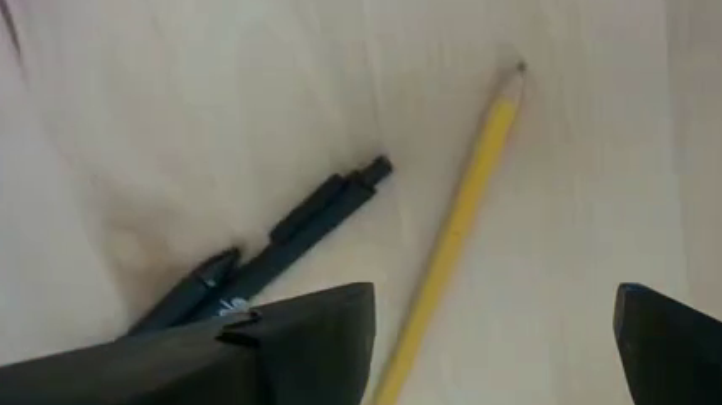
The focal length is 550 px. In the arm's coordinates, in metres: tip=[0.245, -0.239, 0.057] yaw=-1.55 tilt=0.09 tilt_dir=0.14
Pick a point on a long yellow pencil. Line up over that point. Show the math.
Long yellow pencil: pixel (450, 234)
Where the gripper would land: (464, 225)
Error right in the picture ≈ -0.005 m
Error up in the picture ≈ -0.003 m
Picture right, in the arm's axes = (cos(yaw), sin(yaw)) = (cos(-1.55), sin(-1.55)) = (0.021, -1.000)
Picture up, in the arm's axes = (-sin(yaw), cos(yaw)) = (1.000, 0.021)
Move = error right × picture right + error up × picture up = -0.005 × (0.021, -1.000) + (-0.003) × (1.000, 0.021) = (-0.003, 0.005) m
New position = tip + move = (0.245, -0.239) + (-0.003, 0.005) = (0.242, -0.234) m
Distance to move = √((-0.003)² + 0.005²) = 0.006 m
Lined up already (within 0.02 m)? 0.006 < 0.02, so yes
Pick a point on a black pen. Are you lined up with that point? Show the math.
Black pen: pixel (281, 242)
Where the gripper would land: (464, 225)
Error right in the picture ≈ -0.057 m
Error up in the picture ≈ -0.006 m
Picture right, in the arm's axes = (cos(yaw), sin(yaw)) = (cos(-1.55), sin(-1.55)) = (0.021, -1.000)
Picture up, in the arm's axes = (-sin(yaw), cos(yaw)) = (1.000, 0.021)
Move = error right × picture right + error up × picture up = -0.057 × (0.021, -1.000) + (-0.006) × (1.000, 0.021) = (-0.007, 0.057) m
New position = tip + move = (0.245, -0.239) + (-0.007, 0.057) = (0.238, -0.182) m
Distance to move = √((-0.007)² + 0.057²) = 0.057 m
Lined up (within 0.02 m)? 0.057 ≥ 0.02, so no
